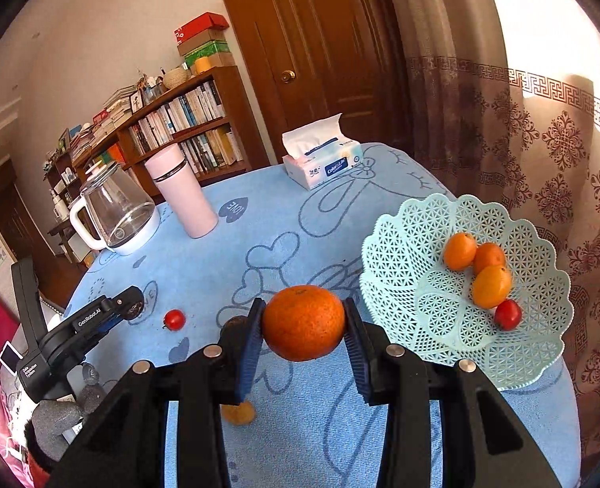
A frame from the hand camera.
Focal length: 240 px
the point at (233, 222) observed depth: 401 millimetres
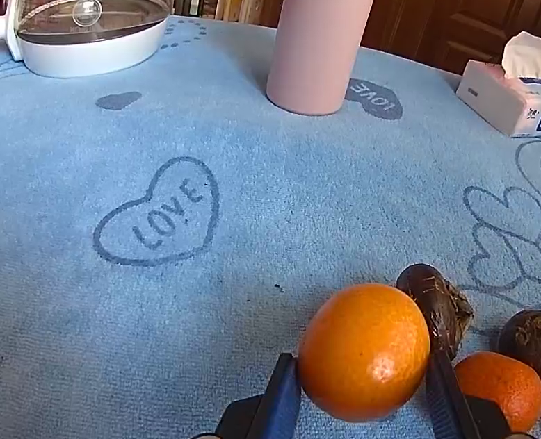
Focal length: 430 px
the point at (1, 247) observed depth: 173 millimetres
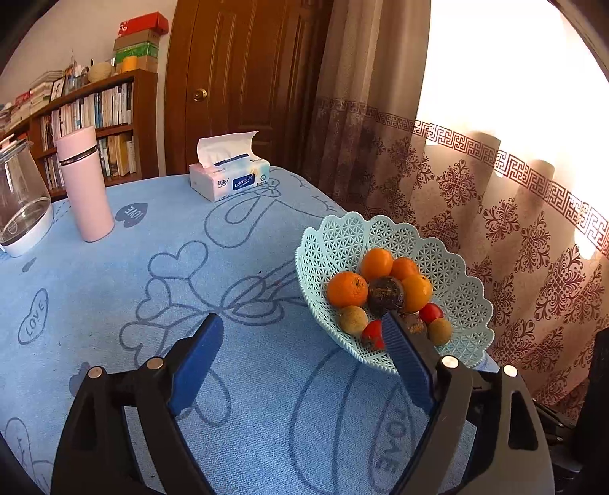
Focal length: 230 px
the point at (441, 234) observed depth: 626 millimetres
